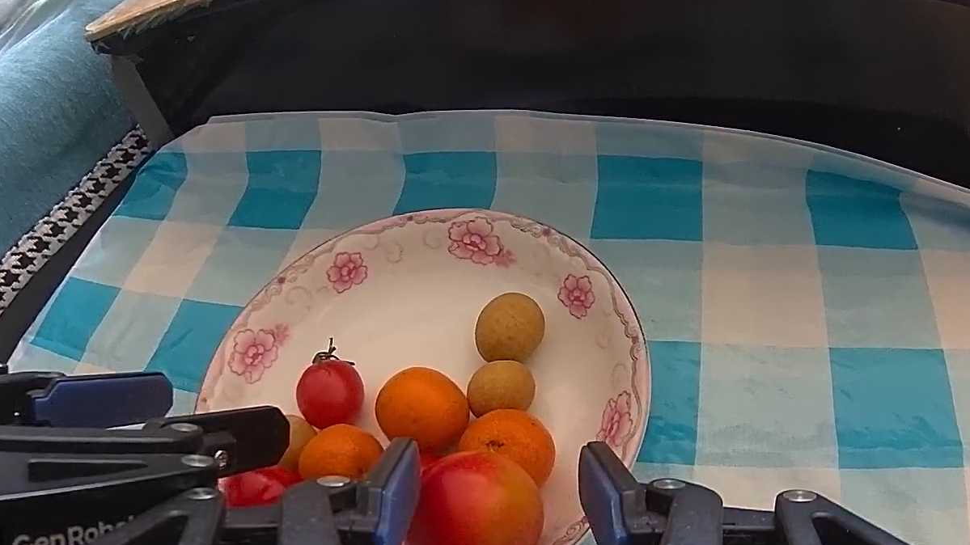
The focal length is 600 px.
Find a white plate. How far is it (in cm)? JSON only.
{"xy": [399, 290], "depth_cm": 27.6}
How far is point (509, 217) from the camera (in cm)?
26.3
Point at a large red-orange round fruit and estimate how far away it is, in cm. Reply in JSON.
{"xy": [480, 517], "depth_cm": 15.9}
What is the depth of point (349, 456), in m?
0.200
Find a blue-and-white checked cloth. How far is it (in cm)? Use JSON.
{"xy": [848, 331], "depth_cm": 22.5}
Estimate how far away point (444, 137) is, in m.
0.323
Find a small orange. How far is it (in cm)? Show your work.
Position in the image: (511, 433)
Endpoints: (473, 422), (554, 458)
Size in the image = √((554 − 473)² + (458 − 422)²) = 89 px
Real size ≈ 3.0 cm
Distance = focal length × real size ÷ size in the image = 600 × 3.0 ÷ 89 = 20.2 cm
